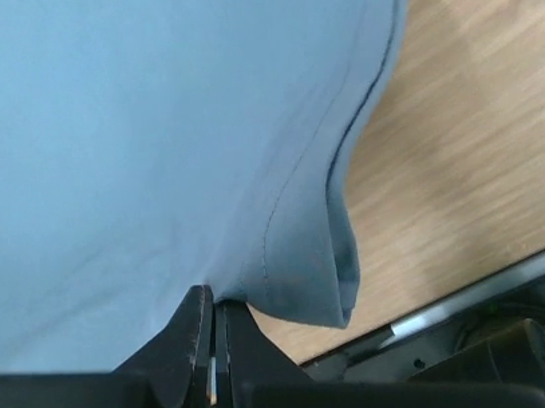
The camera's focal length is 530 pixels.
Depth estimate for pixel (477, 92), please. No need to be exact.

about 288 millimeters

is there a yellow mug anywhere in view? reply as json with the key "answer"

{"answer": "no"}

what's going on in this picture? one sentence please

a black gripper is at the stitched edge of a piece of blue-grey fabric lying on a light wooden surface.

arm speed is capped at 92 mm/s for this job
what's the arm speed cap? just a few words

92 mm/s

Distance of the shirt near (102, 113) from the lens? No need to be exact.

about 382 millimeters

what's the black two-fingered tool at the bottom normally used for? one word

gripping

